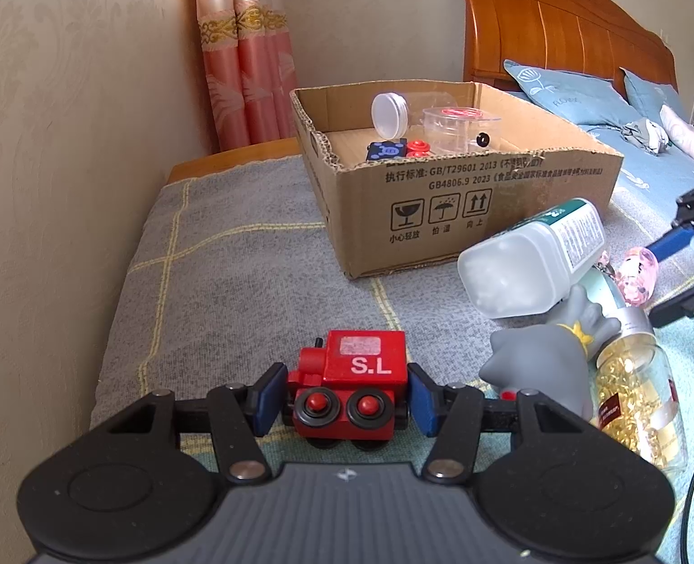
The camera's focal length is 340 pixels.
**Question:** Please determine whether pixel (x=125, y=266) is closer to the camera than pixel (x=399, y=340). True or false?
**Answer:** false

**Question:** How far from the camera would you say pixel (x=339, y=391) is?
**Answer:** ~12.9 centimetres

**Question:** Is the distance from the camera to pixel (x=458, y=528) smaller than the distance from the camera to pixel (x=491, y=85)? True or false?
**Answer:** true

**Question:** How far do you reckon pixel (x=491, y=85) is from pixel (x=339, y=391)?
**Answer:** ~137.4 centimetres

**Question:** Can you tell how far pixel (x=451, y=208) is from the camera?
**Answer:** ~19.1 centimetres

